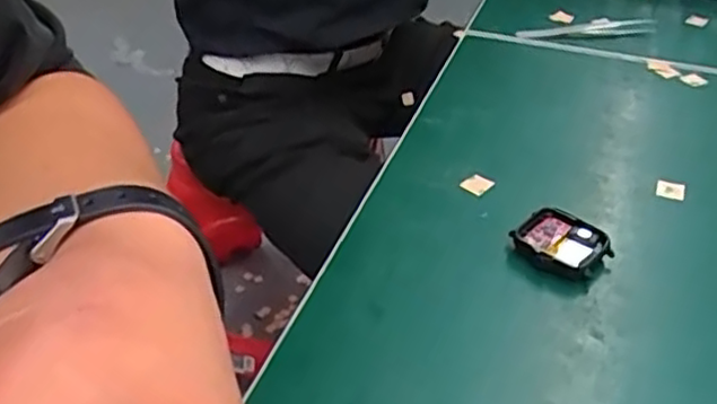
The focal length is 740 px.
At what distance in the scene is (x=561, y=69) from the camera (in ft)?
1.883

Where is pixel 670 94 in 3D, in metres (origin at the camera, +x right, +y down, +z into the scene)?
(0.230, -0.080, 0.536)

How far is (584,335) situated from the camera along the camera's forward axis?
35.0 cm

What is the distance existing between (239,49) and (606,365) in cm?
54.8

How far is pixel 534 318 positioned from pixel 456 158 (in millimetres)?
137

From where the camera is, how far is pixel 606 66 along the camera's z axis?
56.2 centimetres

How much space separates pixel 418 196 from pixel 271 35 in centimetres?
38.7

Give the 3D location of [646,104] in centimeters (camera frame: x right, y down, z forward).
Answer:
(20.6, -7.0, 52.1)

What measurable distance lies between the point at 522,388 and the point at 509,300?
58mm

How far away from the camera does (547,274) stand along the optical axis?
384 mm

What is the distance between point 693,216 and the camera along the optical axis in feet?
1.373

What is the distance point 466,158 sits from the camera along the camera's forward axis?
18.33 inches

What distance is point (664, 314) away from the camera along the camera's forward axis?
0.362 meters

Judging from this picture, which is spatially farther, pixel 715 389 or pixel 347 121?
pixel 347 121

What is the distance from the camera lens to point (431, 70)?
39.67 inches

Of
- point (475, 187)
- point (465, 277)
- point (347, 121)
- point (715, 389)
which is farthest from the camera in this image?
point (347, 121)

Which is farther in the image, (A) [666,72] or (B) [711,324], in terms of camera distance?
(A) [666,72]

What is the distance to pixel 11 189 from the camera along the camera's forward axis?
293 mm

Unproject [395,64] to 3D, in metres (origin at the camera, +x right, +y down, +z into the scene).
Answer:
(0.051, -0.186, 0.998)

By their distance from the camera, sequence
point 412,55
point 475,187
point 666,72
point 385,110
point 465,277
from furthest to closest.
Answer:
point 412,55 > point 385,110 > point 666,72 > point 475,187 > point 465,277

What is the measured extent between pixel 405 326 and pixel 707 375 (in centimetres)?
13.8

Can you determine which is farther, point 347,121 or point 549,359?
point 347,121

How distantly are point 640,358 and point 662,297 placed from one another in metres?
0.045
